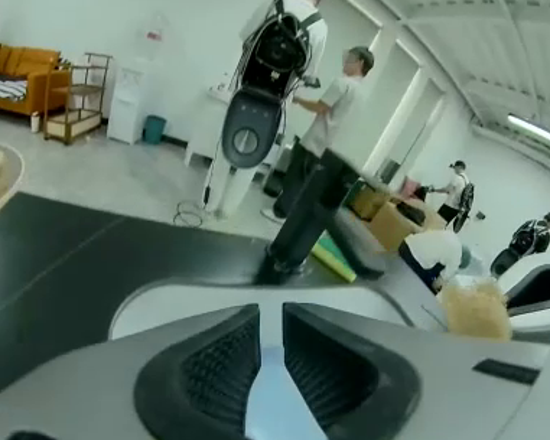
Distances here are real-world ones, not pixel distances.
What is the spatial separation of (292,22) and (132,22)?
1.784 metres

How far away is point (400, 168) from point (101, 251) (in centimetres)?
449.4

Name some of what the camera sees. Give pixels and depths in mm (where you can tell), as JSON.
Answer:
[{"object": "green sponge", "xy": [338, 258], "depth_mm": 390}, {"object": "tan sponge", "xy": [477, 308]}, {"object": "blue bottle", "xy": [285, 427]}, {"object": "faucet", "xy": [306, 215], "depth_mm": 288}]

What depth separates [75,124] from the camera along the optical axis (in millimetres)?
1392

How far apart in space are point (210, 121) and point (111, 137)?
1035 millimetres

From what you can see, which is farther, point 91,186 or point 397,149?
point 397,149

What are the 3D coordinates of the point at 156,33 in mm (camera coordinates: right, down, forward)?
(-1032, -1621, 1352)

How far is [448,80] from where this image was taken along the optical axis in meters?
2.739

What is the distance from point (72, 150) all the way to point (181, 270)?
201.9 cm

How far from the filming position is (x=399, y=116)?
3.030m

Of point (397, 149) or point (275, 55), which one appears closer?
point (275, 55)

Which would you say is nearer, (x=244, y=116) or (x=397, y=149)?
(x=244, y=116)

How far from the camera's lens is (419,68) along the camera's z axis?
261.6cm

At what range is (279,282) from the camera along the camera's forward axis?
308 millimetres

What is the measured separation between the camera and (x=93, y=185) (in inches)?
48.69

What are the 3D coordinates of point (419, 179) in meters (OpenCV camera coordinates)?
(2.879, -0.756, 3.859)

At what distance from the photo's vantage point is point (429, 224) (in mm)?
2498

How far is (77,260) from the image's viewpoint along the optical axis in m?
0.184
